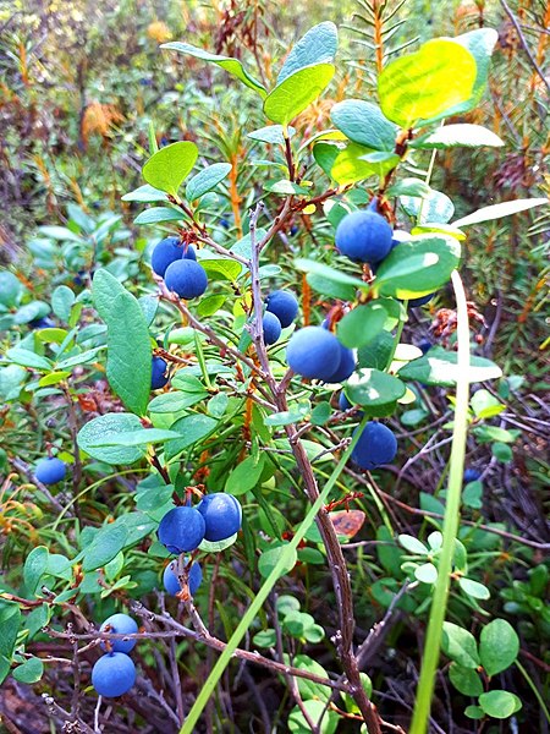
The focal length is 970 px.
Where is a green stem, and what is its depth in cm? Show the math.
Position in the image: (263, 592)
Edge pixels: (182, 732), (366, 416)
Size in pixels = sqrt((366 - 182)^2 + (732 - 416)^2) = 366 px
Actual size ≈ 5.9 cm
Depth = focal length * actual size / size in pixels = 970 * 5.9 / 366 = 15.6 cm
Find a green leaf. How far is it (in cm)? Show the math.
Position in the image: (128, 354)
Edge pixels: (125, 291), (135, 412)
Size in pixels = sqrt((135 - 125)^2 + (412 - 291)^2) = 121 px
Actual size ≈ 2.5 cm
Depth = focal length * actual size / size in pixels = 970 * 2.5 / 121 = 20.0 cm
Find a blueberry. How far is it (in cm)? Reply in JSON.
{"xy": [364, 236], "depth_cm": 16.1}
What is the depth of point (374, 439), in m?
0.195
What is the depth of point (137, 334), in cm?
19.5
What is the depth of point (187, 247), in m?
0.205
